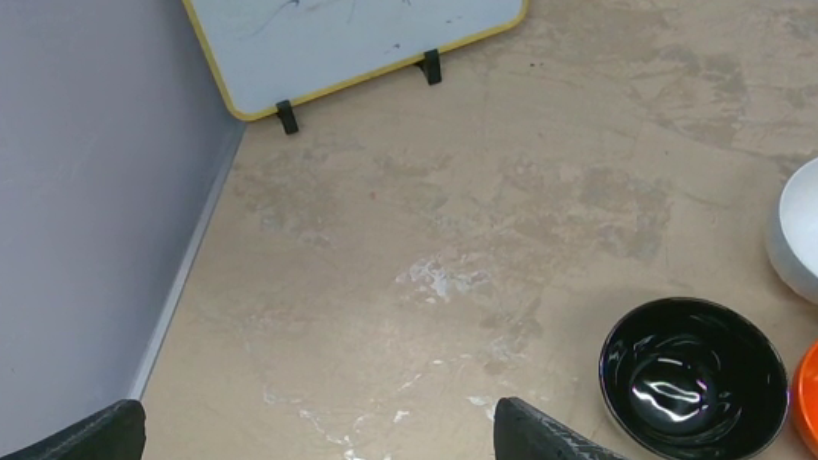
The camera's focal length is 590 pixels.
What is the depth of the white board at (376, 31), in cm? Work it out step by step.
True size: about 28.0 cm
Opposite edges: (198, 31), (500, 31)
Size in pixels = 500 - 198 = 302 px
Distance from the camera = focal length * true size / size in pixels = 590 * 28.0 / 302 = 54.7 cm
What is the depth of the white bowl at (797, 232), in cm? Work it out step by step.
True size: about 8.6 cm
Opposite edges: (798, 171), (798, 293)
Size in pixels = 293 - 171 = 122 px
Distance from the camera = focal length * true size / size in pixels = 590 * 8.6 / 122 = 41.6 cm
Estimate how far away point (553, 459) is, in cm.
10.5
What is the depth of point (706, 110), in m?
0.512
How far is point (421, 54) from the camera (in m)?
0.559
